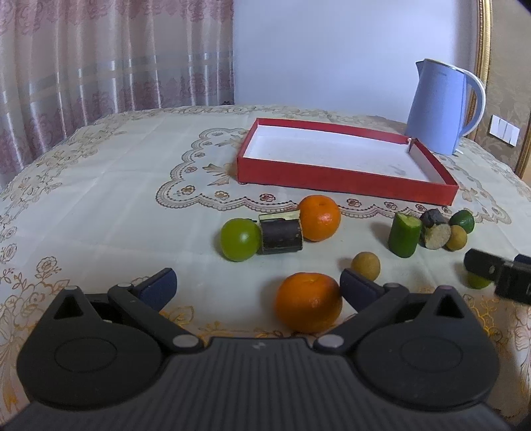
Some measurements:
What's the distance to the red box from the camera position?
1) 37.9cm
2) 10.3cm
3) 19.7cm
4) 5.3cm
1)
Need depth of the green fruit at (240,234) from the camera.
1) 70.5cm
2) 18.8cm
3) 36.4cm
2)
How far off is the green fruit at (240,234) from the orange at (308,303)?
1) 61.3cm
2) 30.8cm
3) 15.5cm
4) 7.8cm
4)
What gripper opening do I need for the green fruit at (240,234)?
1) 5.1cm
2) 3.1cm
2)
